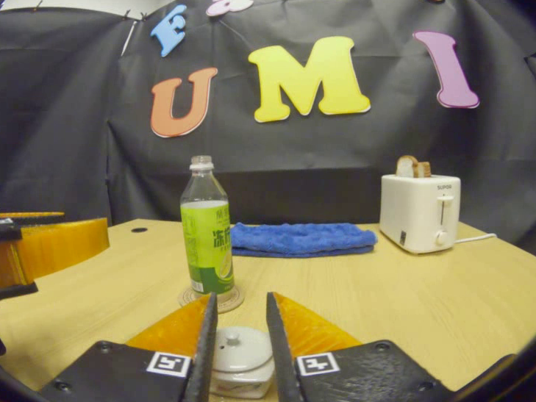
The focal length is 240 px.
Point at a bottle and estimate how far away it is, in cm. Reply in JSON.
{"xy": [204, 201], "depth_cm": 26.5}
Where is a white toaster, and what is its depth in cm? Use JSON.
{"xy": [420, 208], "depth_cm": 32.4}
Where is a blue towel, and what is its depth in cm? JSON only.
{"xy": [289, 239], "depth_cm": 48.5}
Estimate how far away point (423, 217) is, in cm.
32.0
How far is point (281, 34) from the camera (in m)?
0.634
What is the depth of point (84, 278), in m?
0.344
